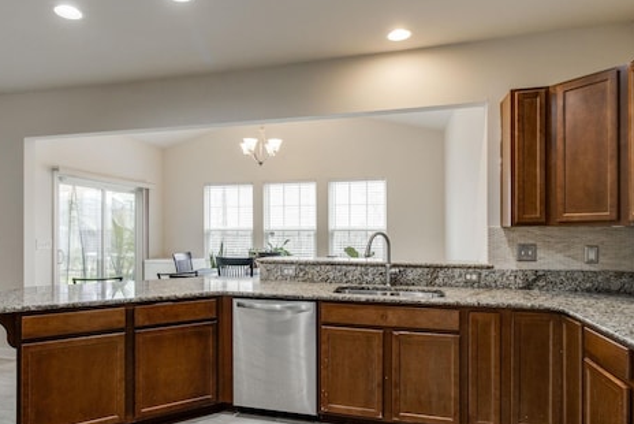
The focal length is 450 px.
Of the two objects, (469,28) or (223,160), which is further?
(223,160)

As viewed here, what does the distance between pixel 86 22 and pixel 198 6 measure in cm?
80

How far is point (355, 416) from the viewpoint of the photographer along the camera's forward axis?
2.82 metres

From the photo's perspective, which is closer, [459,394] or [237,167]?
[459,394]

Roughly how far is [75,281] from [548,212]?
5.10 metres

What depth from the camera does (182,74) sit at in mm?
3862

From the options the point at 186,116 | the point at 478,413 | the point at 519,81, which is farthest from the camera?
the point at 186,116

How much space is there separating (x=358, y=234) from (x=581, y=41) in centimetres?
442

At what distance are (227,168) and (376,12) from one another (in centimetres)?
517

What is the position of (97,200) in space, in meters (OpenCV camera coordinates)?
(-3.07, -0.16, 6.08)

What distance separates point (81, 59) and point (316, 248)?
462cm

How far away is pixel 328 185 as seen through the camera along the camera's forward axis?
730cm

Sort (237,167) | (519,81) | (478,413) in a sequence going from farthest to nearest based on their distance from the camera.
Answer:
(237,167), (519,81), (478,413)

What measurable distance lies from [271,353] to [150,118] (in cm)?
237

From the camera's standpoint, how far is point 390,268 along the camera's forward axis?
133 inches

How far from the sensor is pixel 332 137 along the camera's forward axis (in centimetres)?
729

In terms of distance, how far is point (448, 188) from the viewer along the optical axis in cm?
632

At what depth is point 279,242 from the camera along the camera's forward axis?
24.3ft

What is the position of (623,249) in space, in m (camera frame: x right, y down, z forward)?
(2.01, 0.25, 3.09)

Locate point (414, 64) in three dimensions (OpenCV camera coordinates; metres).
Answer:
(0.72, -1.09, 3.45)

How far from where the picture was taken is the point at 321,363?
2886mm

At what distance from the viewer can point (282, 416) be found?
299cm

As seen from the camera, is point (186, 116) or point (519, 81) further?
point (186, 116)
